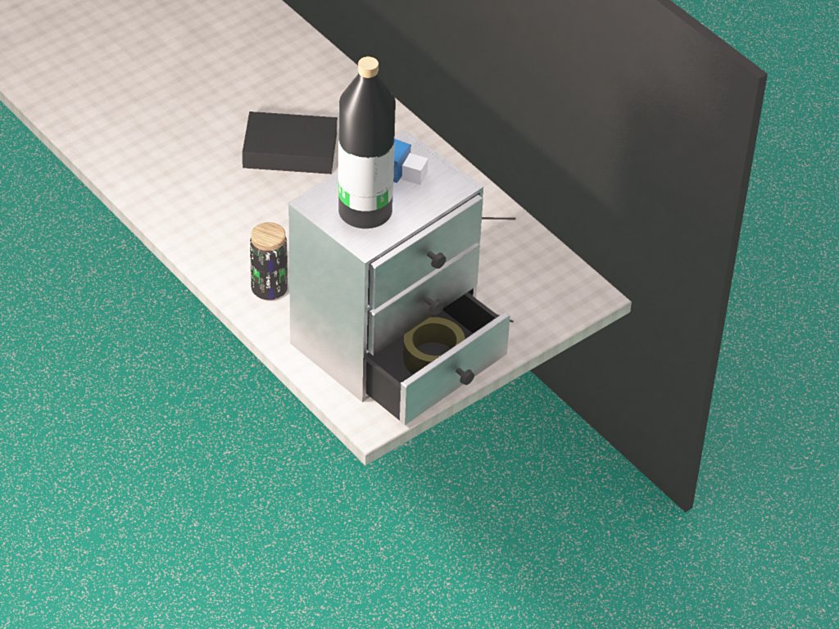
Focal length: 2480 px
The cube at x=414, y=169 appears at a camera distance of 4.04 meters.
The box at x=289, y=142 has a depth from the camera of 4.55 meters.
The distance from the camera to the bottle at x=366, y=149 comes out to 3.86 meters.
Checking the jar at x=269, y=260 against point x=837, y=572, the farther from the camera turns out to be point x=837, y=572.
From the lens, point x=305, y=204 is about 4.02 meters away.
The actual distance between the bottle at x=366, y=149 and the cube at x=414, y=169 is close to 0.19 meters.
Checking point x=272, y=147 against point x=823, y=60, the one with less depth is point x=272, y=147.
